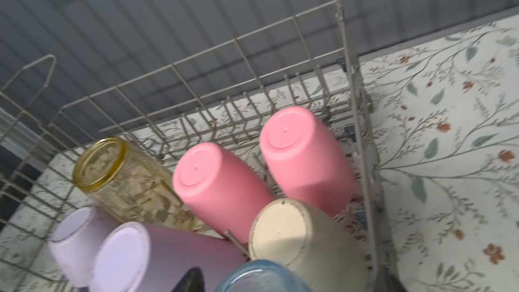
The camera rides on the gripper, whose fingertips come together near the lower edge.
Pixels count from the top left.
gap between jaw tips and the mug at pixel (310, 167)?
around 19 cm
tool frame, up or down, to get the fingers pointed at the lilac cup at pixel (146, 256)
down
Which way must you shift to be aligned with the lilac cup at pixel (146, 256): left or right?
left
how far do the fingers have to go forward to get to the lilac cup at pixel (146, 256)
around 10 cm
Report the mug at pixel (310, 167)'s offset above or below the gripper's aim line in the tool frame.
9 cm down
